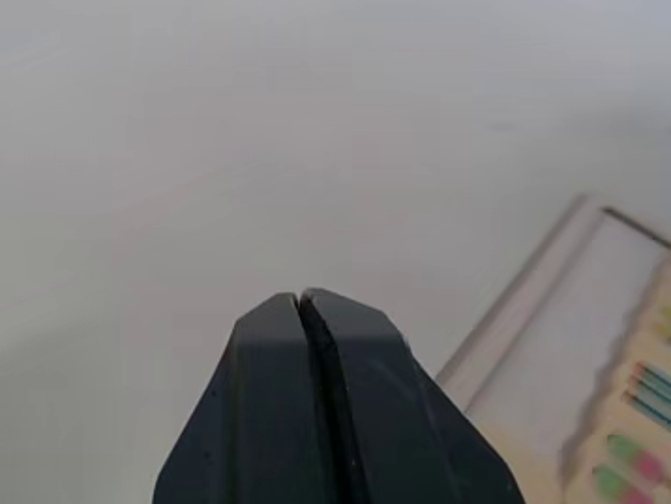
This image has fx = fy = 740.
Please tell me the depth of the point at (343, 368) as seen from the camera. approx. 75 millimetres
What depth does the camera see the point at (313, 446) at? approx. 66 millimetres
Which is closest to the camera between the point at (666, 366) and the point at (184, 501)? the point at (184, 501)
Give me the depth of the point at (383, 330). approx. 82 millimetres
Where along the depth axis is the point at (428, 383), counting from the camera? approx. 77 millimetres
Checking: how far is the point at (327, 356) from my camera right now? approx. 79 millimetres
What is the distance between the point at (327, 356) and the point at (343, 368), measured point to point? approx. 5 millimetres
